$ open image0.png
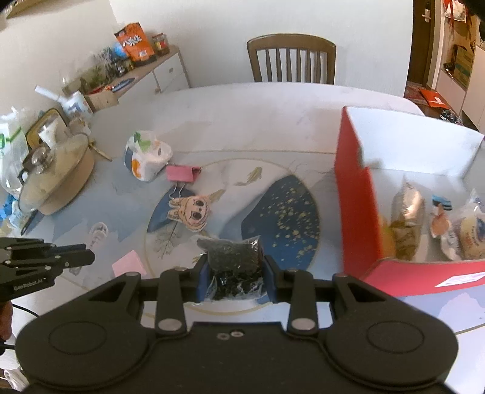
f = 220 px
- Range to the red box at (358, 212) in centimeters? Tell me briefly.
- Approximately 20.0 centimeters.
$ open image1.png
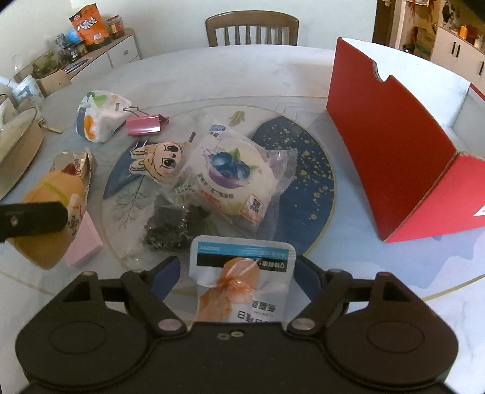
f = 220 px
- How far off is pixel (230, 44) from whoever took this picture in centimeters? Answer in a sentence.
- Pixel (230, 44) sits about 96.9 centimeters away.
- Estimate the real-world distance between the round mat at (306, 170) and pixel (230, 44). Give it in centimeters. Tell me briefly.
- ~111.8 centimeters
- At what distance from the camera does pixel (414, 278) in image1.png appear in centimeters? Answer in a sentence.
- Its depth is about 14.4 centimeters.
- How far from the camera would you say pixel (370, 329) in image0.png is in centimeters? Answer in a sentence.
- I'd say 4.9 centimeters.
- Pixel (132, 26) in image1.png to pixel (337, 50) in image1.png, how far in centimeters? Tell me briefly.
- About 122.8 centimeters apart.
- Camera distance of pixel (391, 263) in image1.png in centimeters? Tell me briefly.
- Approximately 15.5 centimeters.
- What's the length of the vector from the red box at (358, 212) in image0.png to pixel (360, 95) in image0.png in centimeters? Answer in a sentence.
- That's roughly 43.7 centimeters.
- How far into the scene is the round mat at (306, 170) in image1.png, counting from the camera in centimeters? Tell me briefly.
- Looks like 21.9 centimeters.
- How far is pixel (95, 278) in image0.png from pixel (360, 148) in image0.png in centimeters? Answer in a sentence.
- The distance is about 39.6 centimeters.
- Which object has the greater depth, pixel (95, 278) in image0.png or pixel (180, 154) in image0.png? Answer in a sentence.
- The more distant is pixel (180, 154) in image0.png.
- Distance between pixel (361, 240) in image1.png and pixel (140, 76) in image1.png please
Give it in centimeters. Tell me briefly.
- Roughly 51.9 centimeters in a straight line.
